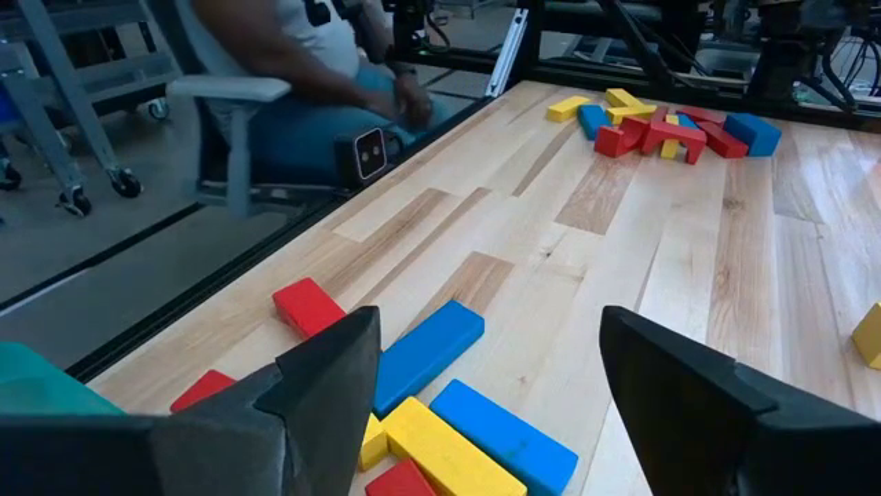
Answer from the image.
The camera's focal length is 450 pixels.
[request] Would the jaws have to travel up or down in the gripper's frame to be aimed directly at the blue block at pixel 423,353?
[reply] Down.
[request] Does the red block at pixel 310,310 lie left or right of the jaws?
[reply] Left.
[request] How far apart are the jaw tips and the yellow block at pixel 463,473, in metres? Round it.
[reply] 0.13 m.
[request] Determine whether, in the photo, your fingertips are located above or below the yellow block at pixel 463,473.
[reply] Above.
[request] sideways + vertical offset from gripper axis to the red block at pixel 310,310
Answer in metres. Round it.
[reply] Left by 0.10 m, down by 0.08 m.
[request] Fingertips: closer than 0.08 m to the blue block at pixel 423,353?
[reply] No.
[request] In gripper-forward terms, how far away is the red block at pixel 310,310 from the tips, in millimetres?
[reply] 164 mm.
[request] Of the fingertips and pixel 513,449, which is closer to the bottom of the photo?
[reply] Pixel 513,449.
